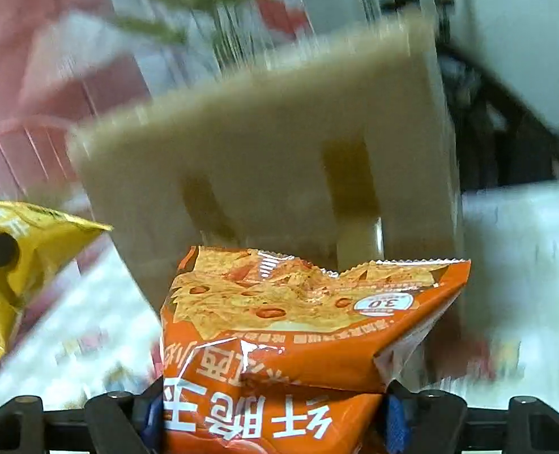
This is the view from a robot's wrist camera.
Which object has the greater depth, the point at (498, 62) or the orange snack packet at (304, 339)? the point at (498, 62)
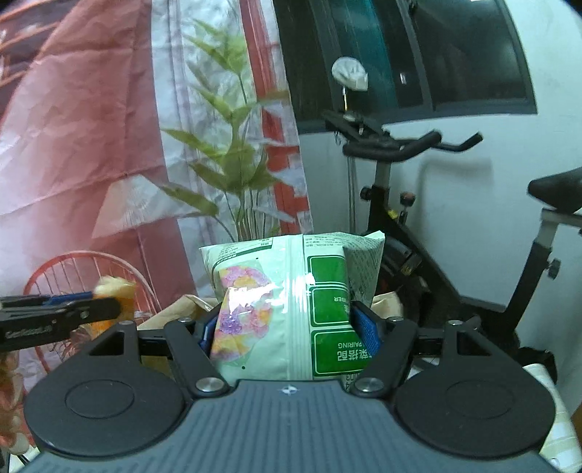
Which object has the greater depth, the point at (144, 113) or the box at (182, 309)? the point at (144, 113)
